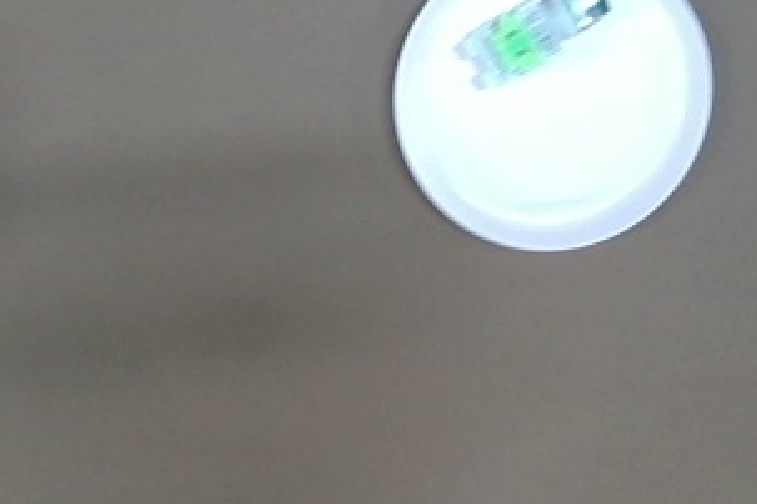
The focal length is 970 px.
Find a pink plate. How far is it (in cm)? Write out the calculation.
Location: (553, 158)
Edges: (393, 93), (713, 93)
Size in the image = 713 - 393 = 320 px
Real size: about 18.9 cm
Distance = focal length * real size / size in the image = 970 * 18.9 / 320 = 57.3 cm
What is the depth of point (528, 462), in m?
0.637
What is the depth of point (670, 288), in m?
0.609
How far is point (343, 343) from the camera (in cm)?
62.5
